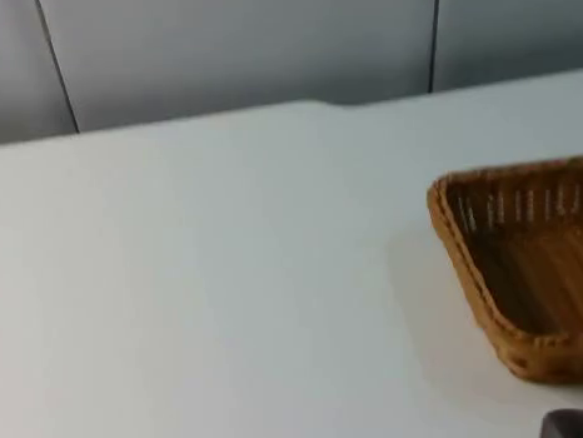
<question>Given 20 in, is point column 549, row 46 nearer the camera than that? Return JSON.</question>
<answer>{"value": false}</answer>
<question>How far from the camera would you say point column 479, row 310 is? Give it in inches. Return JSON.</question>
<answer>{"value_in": 19.3}</answer>
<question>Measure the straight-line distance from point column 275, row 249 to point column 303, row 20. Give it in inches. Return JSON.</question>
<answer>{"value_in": 11.0}</answer>
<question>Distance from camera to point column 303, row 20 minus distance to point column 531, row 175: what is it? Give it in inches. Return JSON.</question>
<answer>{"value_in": 7.9}</answer>
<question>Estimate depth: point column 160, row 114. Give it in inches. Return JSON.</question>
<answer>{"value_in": 32.5}</answer>
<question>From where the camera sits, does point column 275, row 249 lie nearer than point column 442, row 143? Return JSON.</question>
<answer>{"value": true}</answer>
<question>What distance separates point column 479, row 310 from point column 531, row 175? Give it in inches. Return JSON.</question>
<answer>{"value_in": 5.7}</answer>
